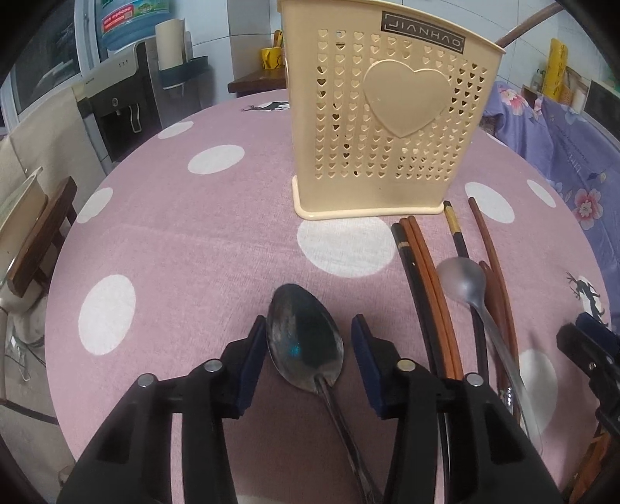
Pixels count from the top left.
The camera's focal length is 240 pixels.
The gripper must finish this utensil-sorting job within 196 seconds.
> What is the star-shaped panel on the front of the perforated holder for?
The panel on the holder is heart-shaped, not star-shaped, and its purpose isn't clear from the photo.
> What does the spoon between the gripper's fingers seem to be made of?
It seems to be made of shiny metal.
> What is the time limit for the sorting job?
196 seconds
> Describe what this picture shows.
A black gripper reaches toward a spoon on a round table with a pink polka-dot cloth, with another spoon, several chopsticks and a perforated holder nearby.
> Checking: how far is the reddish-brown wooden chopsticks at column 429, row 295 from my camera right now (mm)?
133 mm
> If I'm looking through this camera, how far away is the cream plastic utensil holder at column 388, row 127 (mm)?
120 mm
